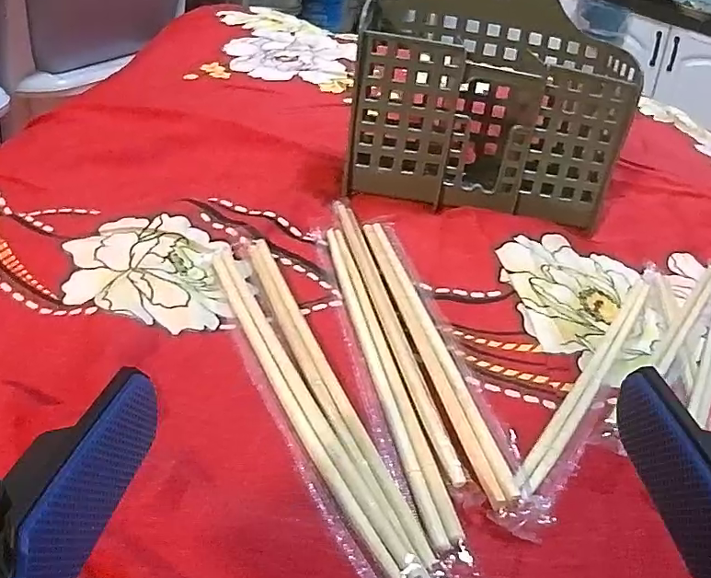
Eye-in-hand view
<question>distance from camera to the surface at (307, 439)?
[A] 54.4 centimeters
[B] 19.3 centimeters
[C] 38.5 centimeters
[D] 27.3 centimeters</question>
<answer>B</answer>
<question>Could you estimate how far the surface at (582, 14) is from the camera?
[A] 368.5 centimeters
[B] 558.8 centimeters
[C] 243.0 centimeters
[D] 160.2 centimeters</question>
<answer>D</answer>
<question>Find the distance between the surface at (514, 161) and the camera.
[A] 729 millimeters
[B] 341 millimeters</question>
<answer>B</answer>
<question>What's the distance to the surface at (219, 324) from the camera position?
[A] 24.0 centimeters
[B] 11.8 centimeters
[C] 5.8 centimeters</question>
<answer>A</answer>
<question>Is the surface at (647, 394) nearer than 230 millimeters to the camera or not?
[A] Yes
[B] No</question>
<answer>A</answer>
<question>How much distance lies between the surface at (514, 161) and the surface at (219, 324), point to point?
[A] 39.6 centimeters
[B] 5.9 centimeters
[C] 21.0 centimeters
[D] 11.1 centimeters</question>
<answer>C</answer>
